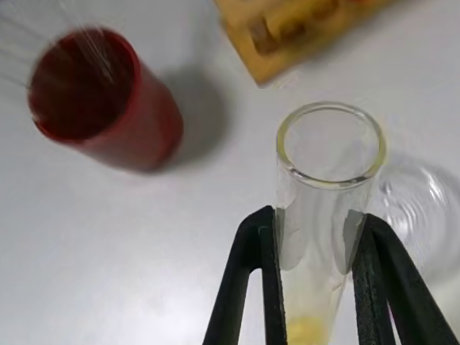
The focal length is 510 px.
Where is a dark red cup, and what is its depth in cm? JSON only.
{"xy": [103, 105], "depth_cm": 38.4}
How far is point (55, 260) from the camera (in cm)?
42.4
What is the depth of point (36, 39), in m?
0.467
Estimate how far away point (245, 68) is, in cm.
41.4
